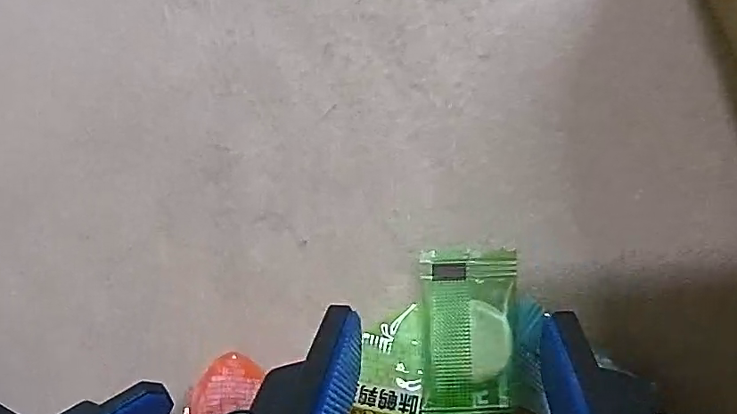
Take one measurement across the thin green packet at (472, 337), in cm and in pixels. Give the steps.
Actual size ≈ 2.1 cm
Edges: (425, 337), (513, 337)
Size in the image = 513 - 425 = 88 px
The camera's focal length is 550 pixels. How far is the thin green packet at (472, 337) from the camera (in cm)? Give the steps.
Depth = focal length × actual size / size in the image = 550 × 2.1 / 88 = 13.1 cm
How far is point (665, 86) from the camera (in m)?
0.126
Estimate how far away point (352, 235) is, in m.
0.143
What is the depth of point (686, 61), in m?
0.125
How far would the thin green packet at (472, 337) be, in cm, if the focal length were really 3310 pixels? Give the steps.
Depth = focal length × actual size / size in the image = 3310 × 2.1 / 88 = 79.0 cm
